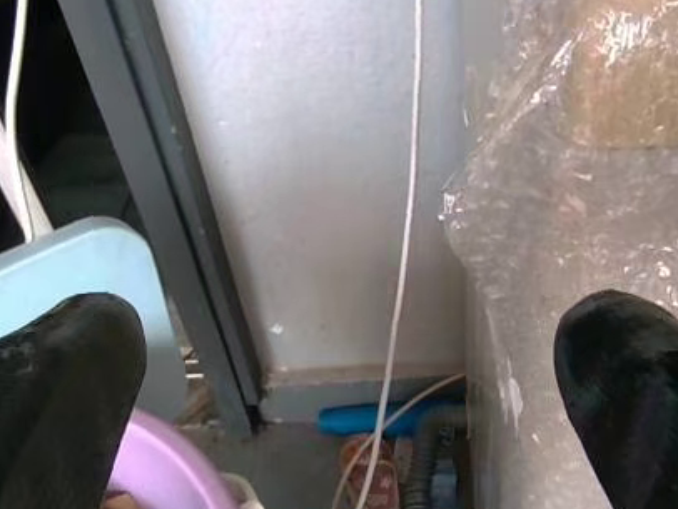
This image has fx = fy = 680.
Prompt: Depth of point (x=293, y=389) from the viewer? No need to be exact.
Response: 107 cm

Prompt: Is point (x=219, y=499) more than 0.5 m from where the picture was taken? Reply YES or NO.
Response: NO

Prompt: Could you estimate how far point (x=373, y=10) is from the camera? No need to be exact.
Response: 74 cm

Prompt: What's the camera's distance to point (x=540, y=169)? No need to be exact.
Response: 21 cm

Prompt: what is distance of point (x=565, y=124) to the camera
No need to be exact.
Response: 20 cm

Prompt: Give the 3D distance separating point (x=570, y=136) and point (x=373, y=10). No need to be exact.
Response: 59 cm

